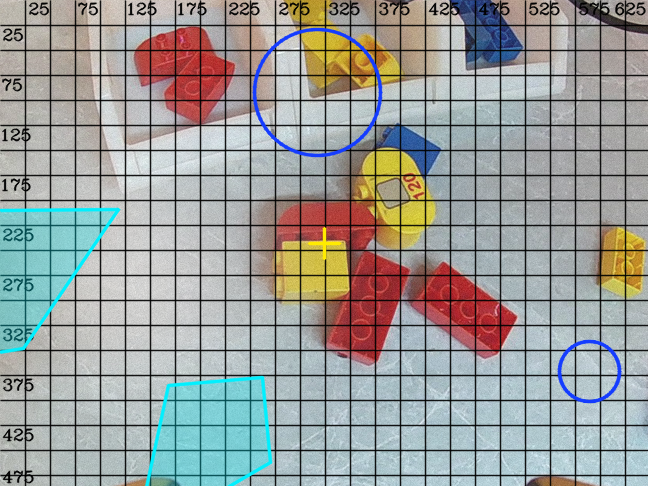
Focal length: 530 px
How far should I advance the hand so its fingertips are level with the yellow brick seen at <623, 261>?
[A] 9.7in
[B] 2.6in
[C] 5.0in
[A] 9.7in

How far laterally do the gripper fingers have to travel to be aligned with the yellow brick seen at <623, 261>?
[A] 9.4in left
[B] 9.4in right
[B] 9.4in right

